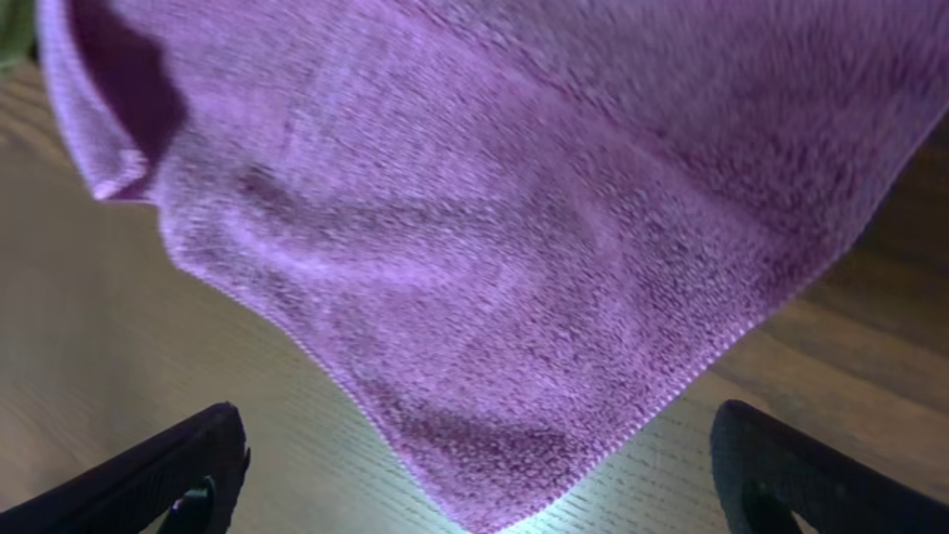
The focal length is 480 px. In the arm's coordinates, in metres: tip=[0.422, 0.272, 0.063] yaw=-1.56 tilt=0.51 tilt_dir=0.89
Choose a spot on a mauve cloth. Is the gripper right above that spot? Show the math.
Mauve cloth: pixel (515, 193)
Going straight down, the gripper lands at: (557, 348)
Gap right in the image ≈ -0.015 m
Gap up in the image ≈ 0.052 m
Image right, in the arm's axes = (cos(yaw), sin(yaw)) = (cos(-1.56), sin(-1.56)) = (0.011, -1.000)
Image up, in the arm's axes = (-sin(yaw), cos(yaw)) = (1.000, 0.011)
Move = gap right · image right + gap up · image up = -0.015 · (0.011, -1.000) + 0.052 · (1.000, 0.011) = (0.052, 0.016) m
Target = tip + move = (0.422, 0.272) + (0.052, 0.016) = (0.474, 0.288) m
Distance to move = √(0.052² + 0.016²) = 0.054 m
Lined up (within 0.02 m)? 0.054 ≥ 0.02, so no
